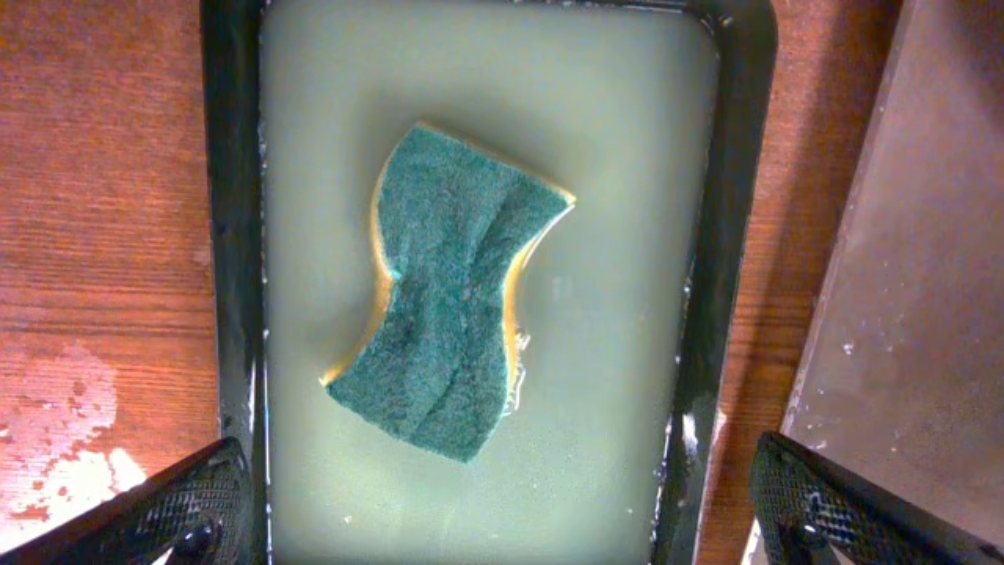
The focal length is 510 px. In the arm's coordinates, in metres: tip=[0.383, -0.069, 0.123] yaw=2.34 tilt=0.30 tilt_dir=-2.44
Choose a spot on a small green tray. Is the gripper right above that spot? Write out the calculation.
Small green tray: pixel (714, 236)
Going straight down, the gripper lands at: (495, 330)
Offset right in the image ≈ 0.086 m
Offset up in the image ≈ 0.037 m
Image right, in the arm's axes = (cos(yaw), sin(yaw)) = (cos(2.34), sin(2.34)) = (-0.696, 0.718)
Image up, in the arm's axes = (-sin(yaw), cos(yaw)) = (-0.718, -0.696)
Move = offset right × image right + offset up × image up = 0.086 × (-0.696, 0.718) + 0.037 × (-0.718, -0.696) = (-0.086, 0.036) m
Target = tip + move = (0.383, -0.069) + (-0.086, 0.036) = (0.297, -0.033) m
Length of the move = √((-0.086)² + 0.036²) = 0.093 m
Lined up (within 0.02 m)? 0.093 ≥ 0.02, so no
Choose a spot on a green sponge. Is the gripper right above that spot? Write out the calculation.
Green sponge: pixel (447, 291)
Going straight down, the gripper lands at: (495, 330)
Offset right in the image ≈ -0.019 m
Offset up in the image ≈ 0.015 m
Image right, in the arm's axes = (cos(yaw), sin(yaw)) = (cos(2.34), sin(2.34)) = (-0.696, 0.718)
Image up, in the arm's axes = (-sin(yaw), cos(yaw)) = (-0.718, -0.696)
Move = offset right × image right + offset up × image up = -0.019 × (-0.696, 0.718) + 0.015 × (-0.718, -0.696) = (0.002, -0.024) m
Target = tip + move = (0.383, -0.069) + (0.002, -0.024) = (0.385, -0.093) m
Length of the move = √(0.002² + (-0.024)²) = 0.024 m
Lined up (within 0.02 m)? 0.024 ≥ 0.02, so no
